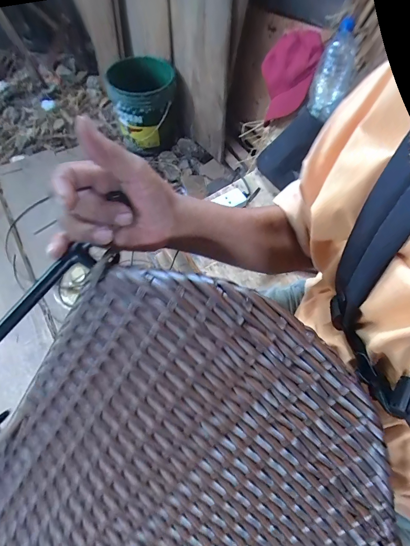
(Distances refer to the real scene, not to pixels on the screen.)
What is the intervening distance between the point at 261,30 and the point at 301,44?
478 mm

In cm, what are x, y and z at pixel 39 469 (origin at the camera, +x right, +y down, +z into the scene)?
(-14.2, 16.8, 25.5)

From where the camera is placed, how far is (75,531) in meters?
0.254

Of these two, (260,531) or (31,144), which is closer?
(260,531)

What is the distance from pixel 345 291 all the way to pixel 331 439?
0.129 meters

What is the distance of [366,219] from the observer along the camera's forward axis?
251 mm

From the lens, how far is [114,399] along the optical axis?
25.3cm

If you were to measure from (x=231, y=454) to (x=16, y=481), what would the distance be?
18.6 centimetres

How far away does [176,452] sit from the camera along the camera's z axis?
0.256 metres

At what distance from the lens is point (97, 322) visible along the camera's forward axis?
25.7 centimetres

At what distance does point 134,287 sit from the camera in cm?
25.0

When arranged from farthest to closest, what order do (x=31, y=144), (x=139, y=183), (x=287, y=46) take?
1. (x=31, y=144)
2. (x=287, y=46)
3. (x=139, y=183)

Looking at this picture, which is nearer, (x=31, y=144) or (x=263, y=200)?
(x=263, y=200)

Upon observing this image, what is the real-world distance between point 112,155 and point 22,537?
328mm

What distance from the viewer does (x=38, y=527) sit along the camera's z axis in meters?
0.254

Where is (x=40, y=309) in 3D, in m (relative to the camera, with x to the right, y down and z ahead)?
(-0.526, 0.116, 0.950)

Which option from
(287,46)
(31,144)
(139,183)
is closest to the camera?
(139,183)

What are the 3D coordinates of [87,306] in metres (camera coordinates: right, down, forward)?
(-0.102, 0.029, 0.258)

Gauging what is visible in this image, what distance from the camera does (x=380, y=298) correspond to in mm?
239

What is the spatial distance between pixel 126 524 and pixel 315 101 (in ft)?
2.587

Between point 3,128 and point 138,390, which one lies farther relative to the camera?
point 3,128

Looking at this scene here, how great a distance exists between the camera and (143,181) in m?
0.244

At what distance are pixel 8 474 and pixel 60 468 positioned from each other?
0.155 ft
